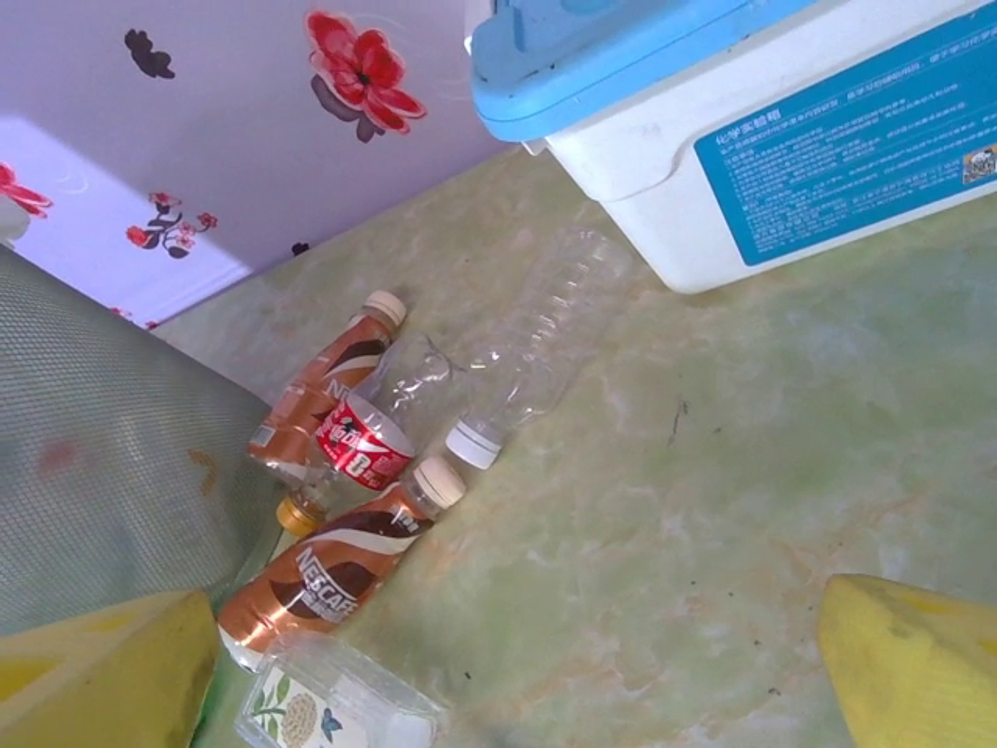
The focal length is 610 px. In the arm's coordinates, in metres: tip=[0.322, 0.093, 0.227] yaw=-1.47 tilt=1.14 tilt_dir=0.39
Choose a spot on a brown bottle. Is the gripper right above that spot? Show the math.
Brown bottle: at (327, 575)
Going straight down, the gripper lands at: (800, 723)
Offset right in the image ≈ -0.224 m
Offset up in the image ≈ 0.086 m
Image right, in the arm's axes = (cos(yaw), sin(yaw)) = (cos(-1.47), sin(-1.47)) = (0.101, -0.995)
Image up, in the arm's axes = (-sin(yaw), cos(yaw)) = (0.995, 0.101)
Move = offset right × image right + offset up × image up = -0.224 × (0.101, -0.995) + 0.086 × (0.995, 0.101) = (0.063, 0.232) m
New position = tip + move = (0.322, 0.093) + (0.063, 0.232) = (0.385, 0.325) m
Length of the move = √(0.063² + 0.232²) = 0.240 m
Lined up (within 0.02 m)? 0.240 ≥ 0.02, so no
